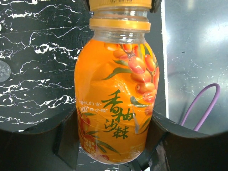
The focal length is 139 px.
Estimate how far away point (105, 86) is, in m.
0.08
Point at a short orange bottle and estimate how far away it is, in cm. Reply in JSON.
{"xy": [117, 92], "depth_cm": 8.5}
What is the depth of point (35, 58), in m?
0.40
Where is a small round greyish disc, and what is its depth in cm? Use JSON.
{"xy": [3, 71], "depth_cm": 39.4}
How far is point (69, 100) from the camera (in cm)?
42.1
